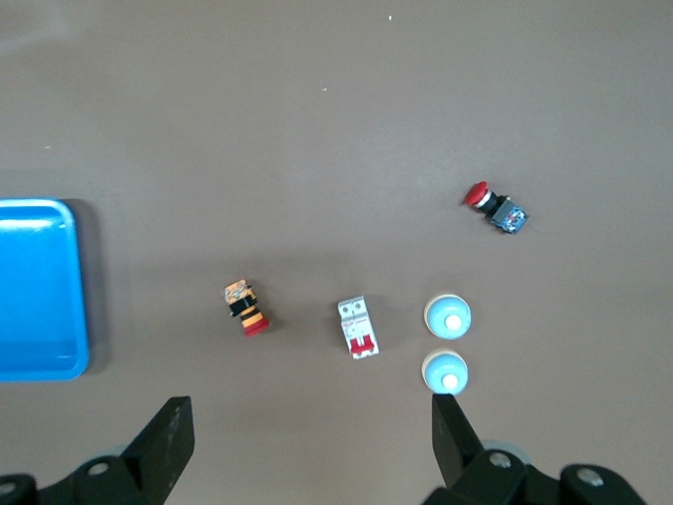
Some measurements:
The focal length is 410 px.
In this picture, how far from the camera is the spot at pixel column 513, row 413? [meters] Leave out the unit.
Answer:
0.599
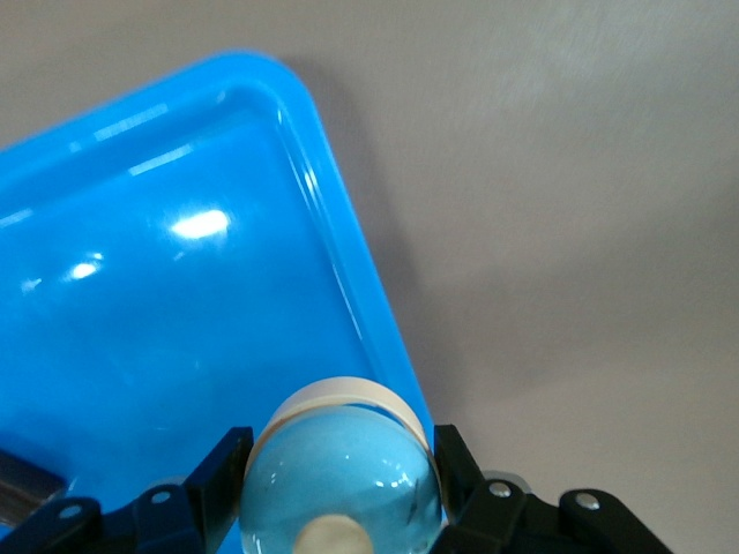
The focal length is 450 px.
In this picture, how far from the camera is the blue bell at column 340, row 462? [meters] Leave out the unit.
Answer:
0.117
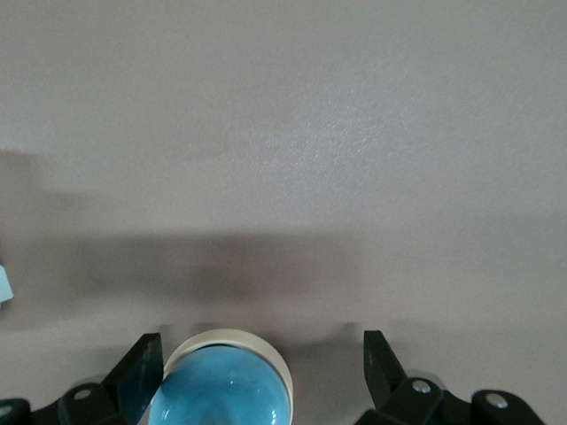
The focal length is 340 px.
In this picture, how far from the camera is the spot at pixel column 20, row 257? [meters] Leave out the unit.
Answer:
0.158
